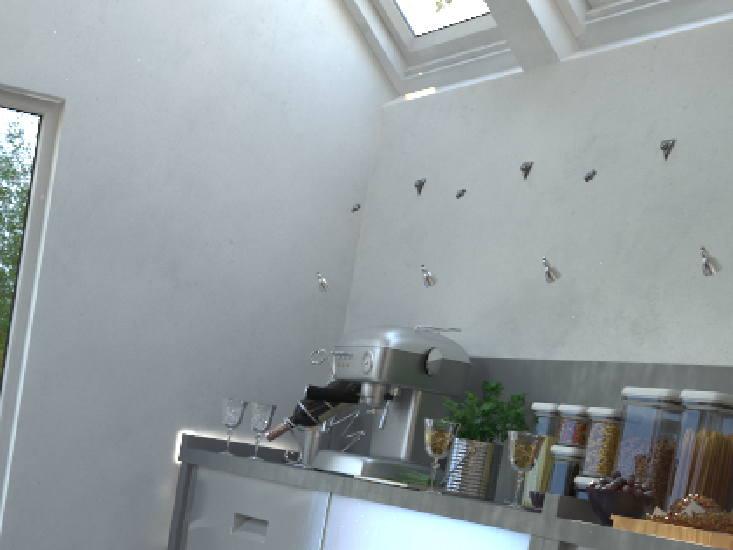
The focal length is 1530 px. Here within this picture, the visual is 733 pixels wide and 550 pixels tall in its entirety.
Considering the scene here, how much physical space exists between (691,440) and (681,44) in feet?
3.76

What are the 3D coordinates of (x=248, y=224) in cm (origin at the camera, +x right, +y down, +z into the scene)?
(-40, -18, 548)

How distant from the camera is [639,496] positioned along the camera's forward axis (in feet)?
11.3

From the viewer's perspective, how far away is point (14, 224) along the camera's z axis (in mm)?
5121

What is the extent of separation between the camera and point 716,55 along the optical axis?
14.2ft

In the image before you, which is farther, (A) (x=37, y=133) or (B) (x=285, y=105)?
(B) (x=285, y=105)

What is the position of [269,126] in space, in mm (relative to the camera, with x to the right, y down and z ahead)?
(-332, -511, 5528)

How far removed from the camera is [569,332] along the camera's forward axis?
15.0ft

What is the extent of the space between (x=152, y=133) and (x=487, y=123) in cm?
110

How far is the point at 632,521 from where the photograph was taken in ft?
11.0

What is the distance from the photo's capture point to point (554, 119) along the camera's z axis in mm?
4856

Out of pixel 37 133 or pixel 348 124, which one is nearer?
pixel 37 133

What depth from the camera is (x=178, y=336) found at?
5334mm

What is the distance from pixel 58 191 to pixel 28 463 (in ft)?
3.00

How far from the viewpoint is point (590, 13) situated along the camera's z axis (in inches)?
191

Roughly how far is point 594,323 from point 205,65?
172cm

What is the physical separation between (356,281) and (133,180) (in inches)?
35.9

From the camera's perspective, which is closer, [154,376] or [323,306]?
[154,376]

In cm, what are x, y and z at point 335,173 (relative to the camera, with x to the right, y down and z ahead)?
(-11, -35, 566)

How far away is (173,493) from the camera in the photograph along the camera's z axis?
531 cm

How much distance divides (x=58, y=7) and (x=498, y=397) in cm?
193
